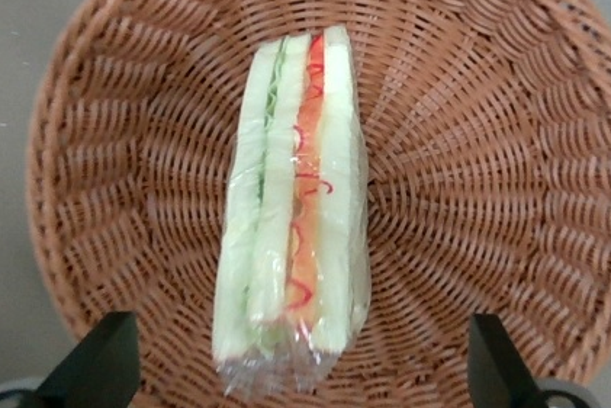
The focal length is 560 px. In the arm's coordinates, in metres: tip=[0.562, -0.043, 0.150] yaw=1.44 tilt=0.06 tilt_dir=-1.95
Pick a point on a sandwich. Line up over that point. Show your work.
Sandwich: at (290, 208)
Going straight down, the gripper lands at: (320, 272)
Gap right in the picture ≈ -0.012 m
Gap up in the picture ≈ 0.020 m
Picture right, in the arm's axes = (cos(yaw), sin(yaw)) = (cos(1.44), sin(1.44)) = (0.130, 0.991)
Picture up, in the arm's axes = (-sin(yaw), cos(yaw)) = (-0.991, 0.130)
Move = gap right · picture right + gap up · picture up = -0.012 · (0.130, 0.991) + 0.020 · (-0.991, 0.130) = (-0.021, -0.009) m
New position = tip + move = (0.562, -0.043) + (-0.021, -0.009) = (0.541, -0.052) m
Length of the move = √((-0.021)² + (-0.009)²) = 0.023 m
Lined up before moving (within 0.02 m)? 0.023 ≥ 0.02, so no
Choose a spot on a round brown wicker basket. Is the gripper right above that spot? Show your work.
Round brown wicker basket: at (505, 135)
Going straight down, the gripper lands at: (320, 272)
Gap right in the picture ≈ 0.087 m
Gap up in the picture ≈ 0.035 m
Picture right, in the arm's axes = (cos(yaw), sin(yaw)) = (cos(1.44), sin(1.44)) = (0.130, 0.991)
Picture up, in the arm's axes = (-sin(yaw), cos(yaw)) = (-0.991, 0.130)
Move = gap right · picture right + gap up · picture up = 0.087 · (0.130, 0.991) + 0.035 · (-0.991, 0.130) = (-0.023, 0.091) m
New position = tip + move = (0.562, -0.043) + (-0.023, 0.091) = (0.539, 0.048) m
Length of the move = √((-0.023)² + 0.091²) = 0.094 m
Lined up (within 0.02 m)? 0.094 ≥ 0.02, so no
